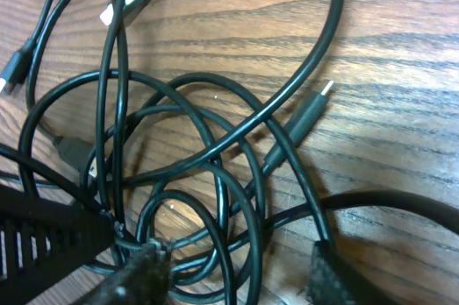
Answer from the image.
Homework: in the wrist camera image, how far above or below the gripper axis is the small plug @ (x=308, y=112) (centimetres)? Round it. Say it as you would aloud. Up four centimetres
left or right to line up w/ the small plug @ (x=308, y=112)? Right
